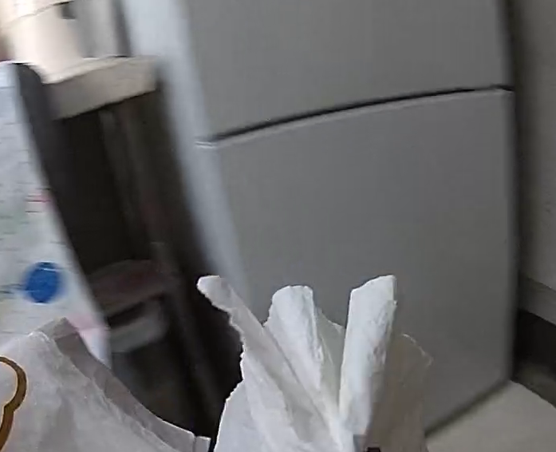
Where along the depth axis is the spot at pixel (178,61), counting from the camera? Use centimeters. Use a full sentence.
From where the picture was taken, the spot at pixel (178,61) is about 54.7 centimeters away.
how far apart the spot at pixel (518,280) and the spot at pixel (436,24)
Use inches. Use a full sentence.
Between the spot at pixel (518,280) and the spot at pixel (436,24), the distance is 21.9 inches.
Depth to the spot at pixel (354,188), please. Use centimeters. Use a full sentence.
The camera is separated from the spot at pixel (354,188) by 63.8 centimeters.
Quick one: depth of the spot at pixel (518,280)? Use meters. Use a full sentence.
From the viewpoint of this photo, the spot at pixel (518,280) is 0.915 meters away.
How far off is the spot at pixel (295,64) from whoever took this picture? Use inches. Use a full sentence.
The distance between the lens and the spot at pixel (295,64) is 22.4 inches.
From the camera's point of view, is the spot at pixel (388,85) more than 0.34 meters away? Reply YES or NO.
YES.
